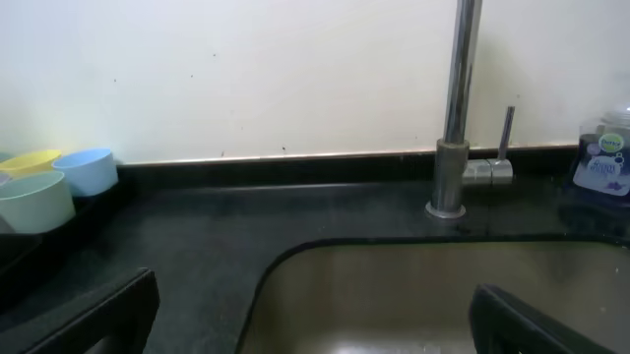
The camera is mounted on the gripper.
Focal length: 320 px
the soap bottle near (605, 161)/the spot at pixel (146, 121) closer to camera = the soap bottle near (605, 161)
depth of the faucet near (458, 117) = 37.6cm
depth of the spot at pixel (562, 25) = 42.2cm
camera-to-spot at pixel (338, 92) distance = 46.9cm
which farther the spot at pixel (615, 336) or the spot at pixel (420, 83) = the spot at pixel (420, 83)
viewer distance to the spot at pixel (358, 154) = 50.2cm
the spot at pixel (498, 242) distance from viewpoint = 36.8cm
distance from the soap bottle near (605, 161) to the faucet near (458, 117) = 20.5cm
